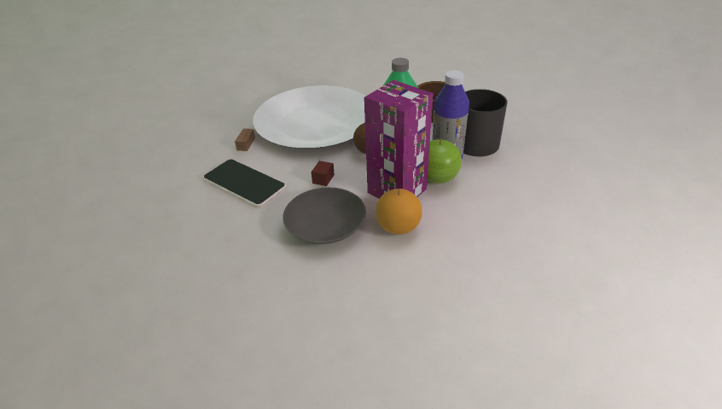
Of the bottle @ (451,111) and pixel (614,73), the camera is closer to the bottle @ (451,111).
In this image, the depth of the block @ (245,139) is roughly 36 inches.
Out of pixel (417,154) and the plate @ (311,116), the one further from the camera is the plate @ (311,116).
